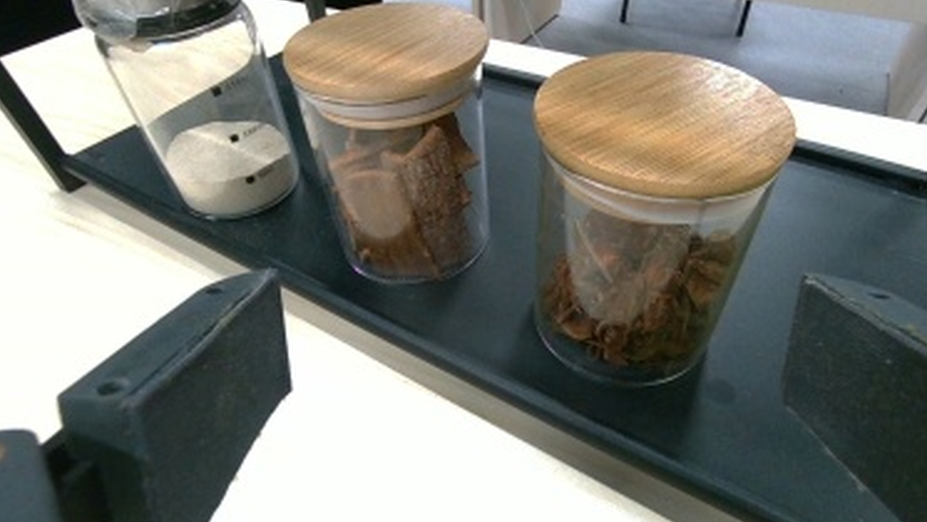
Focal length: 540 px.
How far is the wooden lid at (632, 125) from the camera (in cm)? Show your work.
Physical span ≈ 6.5 cm
Opposite edges: (538, 125), (794, 125)
Span in pixels = 794 − 538 = 256 px
Distance from the camera = focal length × physical span ÷ span in pixels = 540 × 6.5 ÷ 256 = 13.7 cm
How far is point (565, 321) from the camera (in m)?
0.180
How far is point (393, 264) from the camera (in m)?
0.213
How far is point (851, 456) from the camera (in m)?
0.075
